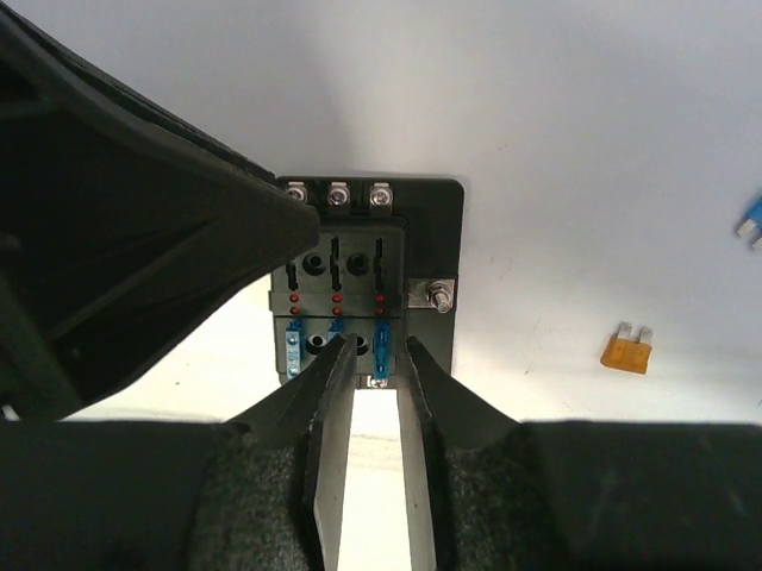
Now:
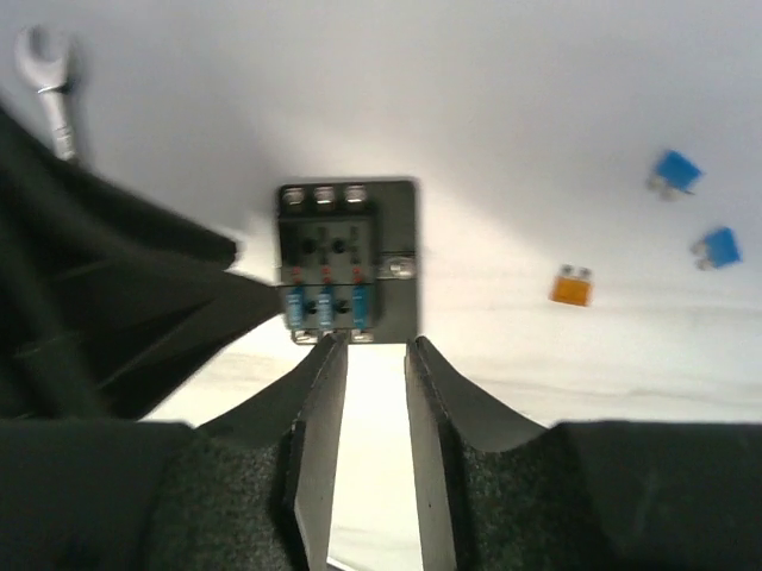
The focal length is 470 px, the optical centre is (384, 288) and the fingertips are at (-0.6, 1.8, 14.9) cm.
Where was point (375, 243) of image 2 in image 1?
[406, 263]
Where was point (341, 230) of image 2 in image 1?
[361, 243]
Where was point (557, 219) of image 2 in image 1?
[621, 265]
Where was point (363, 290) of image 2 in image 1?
[387, 326]
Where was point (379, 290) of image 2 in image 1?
[406, 325]
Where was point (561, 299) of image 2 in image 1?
[614, 363]
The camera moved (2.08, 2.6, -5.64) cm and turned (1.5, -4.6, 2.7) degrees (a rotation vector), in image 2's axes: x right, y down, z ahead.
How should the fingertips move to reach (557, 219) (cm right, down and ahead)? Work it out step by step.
In image 1: (621, 265)
Lens distortion: small
Corrected for the turn = (621, 265) rotated by (-1.5, 4.6, -2.7) degrees = (669, 264)
Parallax in x = 669 - 557 = 112 px
Pixels from centre = 669 - 384 = 285 px
Depth = (focal length * move right - pixels from centre * move ahead) / parallax = (470 * 2.08 - 285 * (-5.64)) / 112 = (977.6 - (-1607.4)) / 112 = 2585 / 112 = 23.1 cm
Right of the camera = (x - centre x) * depth / focal length = (557 - 384) * 23.1 / 470 = 8.5 cm
Down from the camera = (y - centre y) * depth / focal length = (219 - 288) * 23.1 / 470 = -3.4 cm
From the fingertips = (right, down, depth) - fingertips = (8.5, -3.4, 23.1) - (-0.6, 1.8, 14.9) = (9.1, -5.2, 8.2) cm
Is that point where the fingertips would close? no
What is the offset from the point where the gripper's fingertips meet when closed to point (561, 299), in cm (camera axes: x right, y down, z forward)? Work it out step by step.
In image 1: (614, 363)
Lens distortion: small
Corrected for the turn = (614, 363) rotated by (-1.5, 4.6, -2.7) degrees = (668, 367)
Parallax in x = 668 - 561 = 107 px
Pixels from centre = 668 - 384 = 284 px
Depth = (focal length * move right - pixels from centre * move ahead) / parallax = (470 * 2.08 - 284 * (-5.64)) / 107 = (977.6 - (-1601.76)) / 107 = 2579.36 / 107 = 24.1 cm
Right of the camera = (x - centre x) * depth / focal length = (561 - 384) * 24.1 / 470 = 9.1 cm
Down from the camera = (y - centre y) * depth / focal length = (299 - 288) * 24.1 / 470 = 0.6 cm
From the fingertips = (right, down, depth) - fingertips = (9.1, 0.6, 24.1) - (-0.6, 1.8, 14.9) = (9.7, -1.2, 9.2) cm
Is that point where the fingertips would close? no
